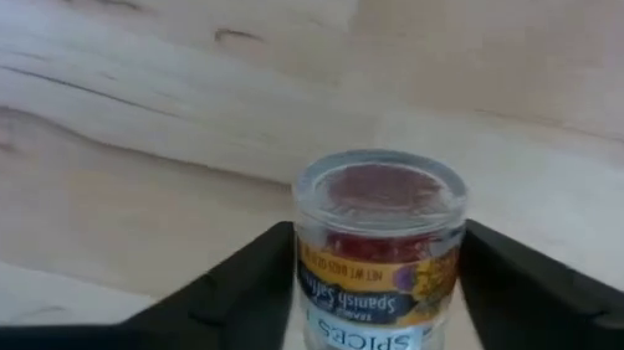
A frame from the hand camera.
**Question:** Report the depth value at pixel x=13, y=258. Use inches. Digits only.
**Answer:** 5.8

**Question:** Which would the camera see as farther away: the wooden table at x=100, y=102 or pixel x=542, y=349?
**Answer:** wooden table at x=100, y=102

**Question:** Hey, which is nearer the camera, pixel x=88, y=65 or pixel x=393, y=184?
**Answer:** pixel x=393, y=184

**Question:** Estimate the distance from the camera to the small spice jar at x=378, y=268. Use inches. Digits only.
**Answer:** 3.3

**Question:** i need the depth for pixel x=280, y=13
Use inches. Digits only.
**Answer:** 4.2

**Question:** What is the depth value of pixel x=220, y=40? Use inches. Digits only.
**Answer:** 4.3

